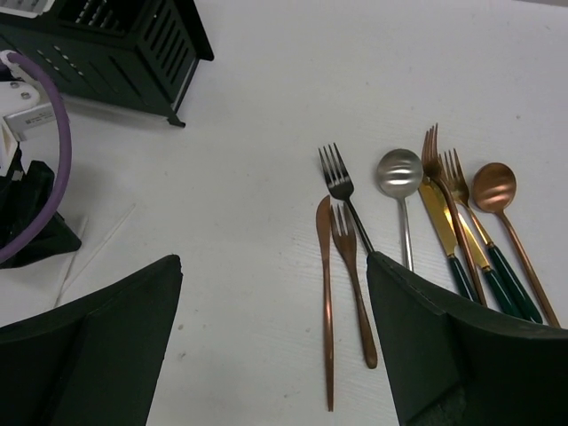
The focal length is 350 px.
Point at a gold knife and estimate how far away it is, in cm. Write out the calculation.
Position in the image: (324, 209)
Endpoints: (323, 199), (327, 398)
Size in the image = √((327 - 323)² + (398 - 199)²) = 199 px
True size ≈ 19.8 cm
Distance from the camera = focal length · true size / size in the image = 350 · 19.8 / 199 = 34.8 cm
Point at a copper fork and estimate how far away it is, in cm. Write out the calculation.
Position in the image: (343, 232)
Endpoints: (338, 207), (372, 368)
Size in the image = √((372 - 338)² + (368 - 207)²) = 165 px
True size ≈ 16.2 cm
Distance from the camera = focal length · true size / size in the image = 350 · 16.2 / 165 = 34.4 cm
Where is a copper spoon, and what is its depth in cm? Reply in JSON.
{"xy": [493, 188], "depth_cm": 35.4}
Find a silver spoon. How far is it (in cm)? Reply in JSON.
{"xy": [399, 170], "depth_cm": 36.3}
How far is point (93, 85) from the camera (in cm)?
38.5
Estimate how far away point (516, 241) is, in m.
0.35
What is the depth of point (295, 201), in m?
0.39
